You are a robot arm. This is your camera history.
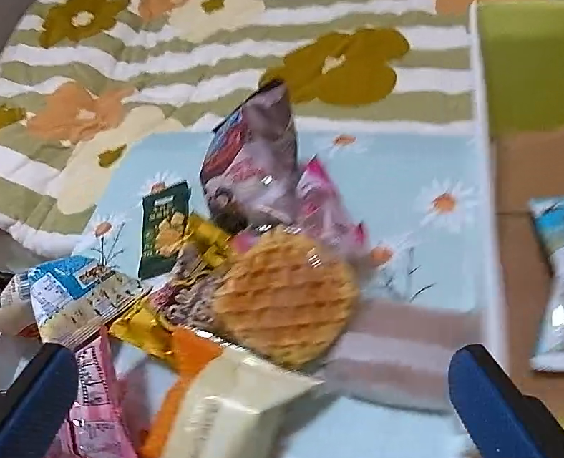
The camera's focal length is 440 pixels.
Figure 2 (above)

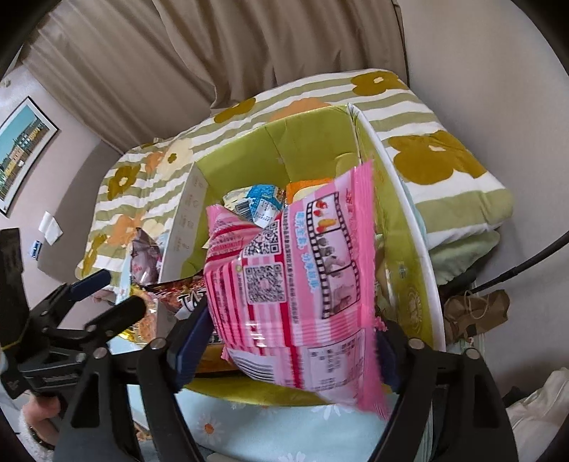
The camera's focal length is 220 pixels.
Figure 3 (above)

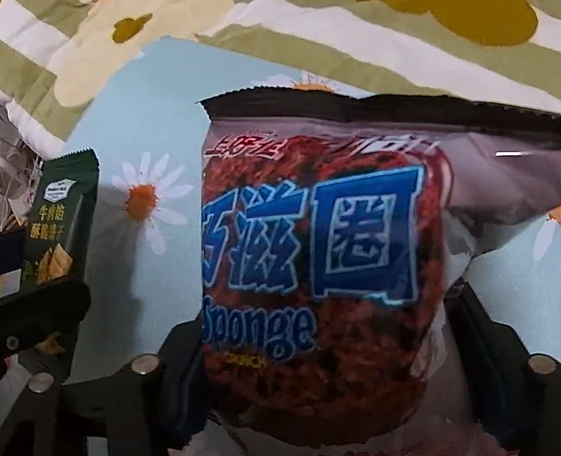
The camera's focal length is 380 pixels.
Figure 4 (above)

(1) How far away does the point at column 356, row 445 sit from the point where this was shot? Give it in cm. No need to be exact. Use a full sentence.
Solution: The point at column 356, row 445 lies at roughly 7 cm from the camera.
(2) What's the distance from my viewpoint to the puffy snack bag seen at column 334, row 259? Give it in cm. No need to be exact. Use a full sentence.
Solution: Along the camera's viewing axis, the puffy snack bag seen at column 334, row 259 is 7 cm out.
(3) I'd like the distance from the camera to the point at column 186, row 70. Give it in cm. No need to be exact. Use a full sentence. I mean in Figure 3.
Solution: The depth of the point at column 186, row 70 is 92 cm.
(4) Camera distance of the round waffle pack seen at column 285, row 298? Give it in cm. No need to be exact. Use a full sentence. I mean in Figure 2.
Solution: Seen from the camera, the round waffle pack seen at column 285, row 298 lies at a depth of 27 cm.
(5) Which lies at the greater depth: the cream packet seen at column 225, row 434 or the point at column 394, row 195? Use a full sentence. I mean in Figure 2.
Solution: Of the pair the cream packet seen at column 225, row 434 and the point at column 394, row 195, the one farther out is the point at column 394, row 195.
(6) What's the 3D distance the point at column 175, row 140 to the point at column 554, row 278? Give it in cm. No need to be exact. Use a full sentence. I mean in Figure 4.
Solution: The distance from the point at column 175, row 140 to the point at column 554, row 278 is 18 cm.
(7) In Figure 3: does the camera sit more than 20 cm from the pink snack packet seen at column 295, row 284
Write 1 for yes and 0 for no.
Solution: 0
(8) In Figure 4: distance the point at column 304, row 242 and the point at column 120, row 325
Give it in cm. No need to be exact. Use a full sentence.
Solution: The vector from the point at column 304, row 242 to the point at column 120, row 325 has a length of 12 cm.
